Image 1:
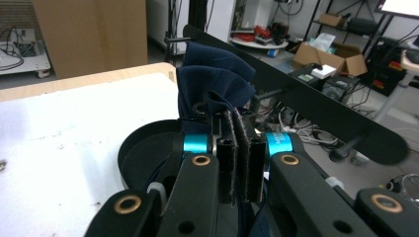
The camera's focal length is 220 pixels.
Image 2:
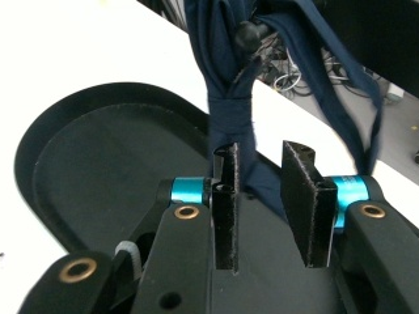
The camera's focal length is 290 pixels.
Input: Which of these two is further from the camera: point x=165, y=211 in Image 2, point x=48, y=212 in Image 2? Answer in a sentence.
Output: That would be point x=48, y=212 in Image 2.
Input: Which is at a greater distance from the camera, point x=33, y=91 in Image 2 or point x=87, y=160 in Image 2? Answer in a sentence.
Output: My answer is point x=33, y=91 in Image 2.
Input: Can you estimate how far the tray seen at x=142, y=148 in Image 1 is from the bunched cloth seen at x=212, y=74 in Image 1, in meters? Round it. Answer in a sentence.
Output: I'd say 0.3 m.
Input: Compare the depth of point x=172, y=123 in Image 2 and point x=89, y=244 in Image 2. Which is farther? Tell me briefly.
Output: Point x=172, y=123 in Image 2.
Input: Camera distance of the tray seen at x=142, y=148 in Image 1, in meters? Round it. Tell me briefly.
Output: Roughly 0.4 m from the viewpoint.
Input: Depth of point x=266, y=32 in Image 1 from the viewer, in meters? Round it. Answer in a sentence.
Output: Its depth is about 2.8 m.
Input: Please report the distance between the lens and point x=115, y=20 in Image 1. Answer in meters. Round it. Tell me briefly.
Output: Close to 1.7 m.
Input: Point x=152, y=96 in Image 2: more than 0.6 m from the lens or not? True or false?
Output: False.
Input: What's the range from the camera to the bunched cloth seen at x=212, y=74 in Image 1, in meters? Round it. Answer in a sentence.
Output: It's 0.1 m away.
